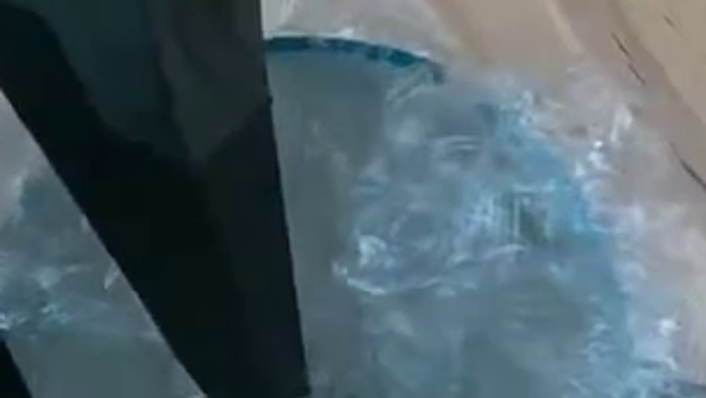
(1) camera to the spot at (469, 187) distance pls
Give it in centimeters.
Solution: About 10.1 cm from the camera.
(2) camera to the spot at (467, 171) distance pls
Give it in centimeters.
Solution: About 10.1 cm from the camera.
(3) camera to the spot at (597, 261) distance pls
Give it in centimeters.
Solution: About 9.3 cm from the camera.
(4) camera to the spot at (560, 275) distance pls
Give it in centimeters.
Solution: About 9.5 cm from the camera.
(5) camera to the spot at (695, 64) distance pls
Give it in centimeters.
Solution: About 18.1 cm from the camera.
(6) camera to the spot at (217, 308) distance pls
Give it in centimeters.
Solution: About 7.4 cm from the camera.
